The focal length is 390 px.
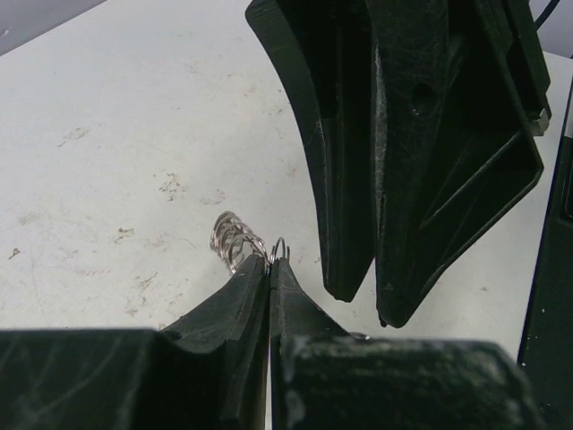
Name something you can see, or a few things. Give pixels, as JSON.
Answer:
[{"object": "keyring", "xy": [232, 240]}]

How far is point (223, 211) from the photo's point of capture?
0.383 meters

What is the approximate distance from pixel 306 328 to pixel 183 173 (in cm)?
35.8

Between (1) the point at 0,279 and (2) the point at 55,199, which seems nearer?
(1) the point at 0,279

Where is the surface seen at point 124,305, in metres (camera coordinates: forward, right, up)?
(0.321, -0.135, -0.075)

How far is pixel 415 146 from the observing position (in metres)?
0.117

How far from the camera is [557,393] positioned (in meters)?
0.294

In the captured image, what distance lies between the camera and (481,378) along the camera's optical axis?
31 millimetres

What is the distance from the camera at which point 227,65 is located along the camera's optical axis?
53.7cm

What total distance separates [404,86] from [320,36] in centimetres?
4.3

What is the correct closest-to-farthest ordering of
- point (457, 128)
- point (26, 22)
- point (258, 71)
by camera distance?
point (457, 128)
point (258, 71)
point (26, 22)

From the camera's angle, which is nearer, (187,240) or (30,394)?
(30,394)

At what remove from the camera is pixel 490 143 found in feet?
0.441

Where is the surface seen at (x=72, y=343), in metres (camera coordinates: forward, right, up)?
(0.033, -0.018, -0.011)

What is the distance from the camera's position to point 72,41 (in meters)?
0.558

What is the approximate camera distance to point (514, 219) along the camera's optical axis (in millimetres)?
396

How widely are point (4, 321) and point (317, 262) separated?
265mm

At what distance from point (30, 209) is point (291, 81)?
1.122ft
